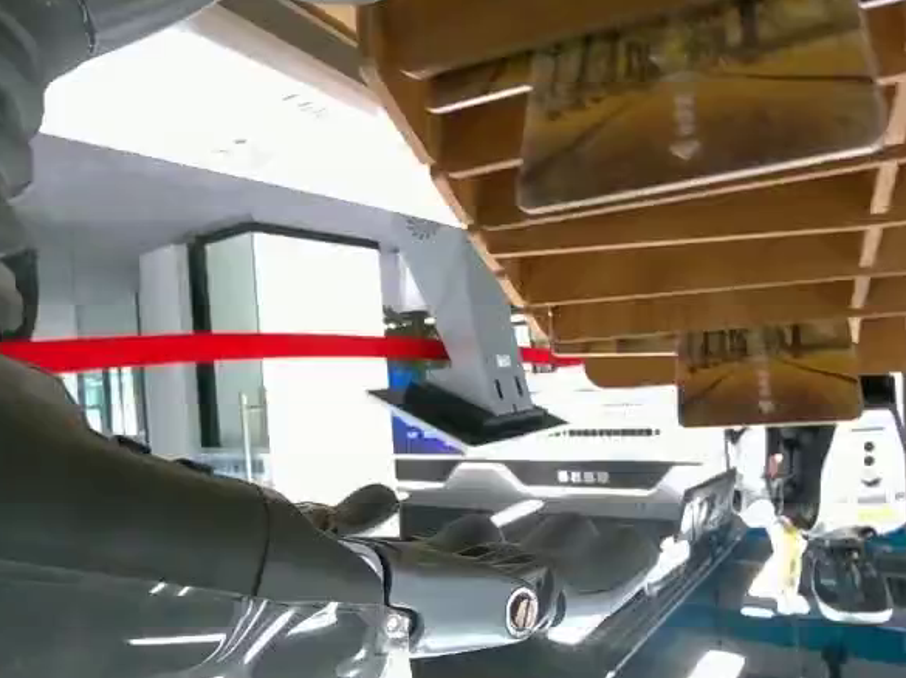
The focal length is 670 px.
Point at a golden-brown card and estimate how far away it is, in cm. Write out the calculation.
Pixel: (722, 92)
Edges: (525, 124), (870, 58)
Size in the image = sqrt((870 - 525)**2 + (124 - 58)**2) = 351 px
Real size ~ 5.5 cm
Distance from the camera = focal length * real size / size in the image = 670 * 5.5 / 351 = 10.5 cm
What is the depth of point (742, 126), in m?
0.103
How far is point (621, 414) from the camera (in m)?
7.959
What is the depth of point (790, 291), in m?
0.215
